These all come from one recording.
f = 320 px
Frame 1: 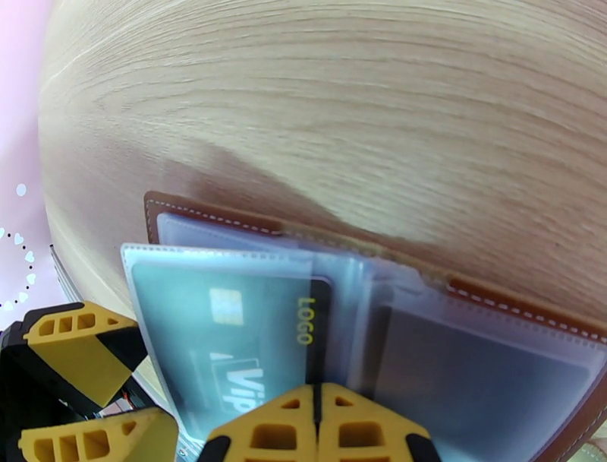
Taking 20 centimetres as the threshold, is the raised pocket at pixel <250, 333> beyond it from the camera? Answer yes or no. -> No.
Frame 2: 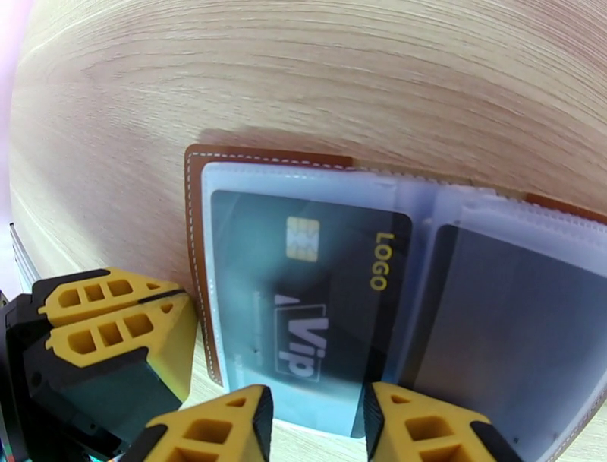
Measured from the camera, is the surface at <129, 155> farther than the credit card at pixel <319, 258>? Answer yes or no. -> Yes.
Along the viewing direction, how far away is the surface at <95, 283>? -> Relative to the camera, the surface at <95, 283> sits at a depth of 10.5 centimetres.
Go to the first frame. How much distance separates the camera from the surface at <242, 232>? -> From where the picture was taken, the surface at <242, 232> is about 9.1 centimetres away.
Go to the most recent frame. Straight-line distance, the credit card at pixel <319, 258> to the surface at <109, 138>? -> The estimated distance from the surface at <109, 138> to the credit card at pixel <319, 258> is 12.6 centimetres.
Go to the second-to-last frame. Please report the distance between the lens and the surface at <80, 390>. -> Measured from the camera, the surface at <80, 390> is 10.9 centimetres away.
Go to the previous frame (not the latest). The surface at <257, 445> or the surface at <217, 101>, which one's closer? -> Of the surface at <217, 101> and the surface at <257, 445>, the one in front from the camera's view is the surface at <257, 445>.
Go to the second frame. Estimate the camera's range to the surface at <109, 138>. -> The surface at <109, 138> lies at roughly 12.8 centimetres from the camera.
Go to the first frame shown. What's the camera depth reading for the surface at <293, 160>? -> The distance from the camera to the surface at <293, 160> is 7.8 centimetres.
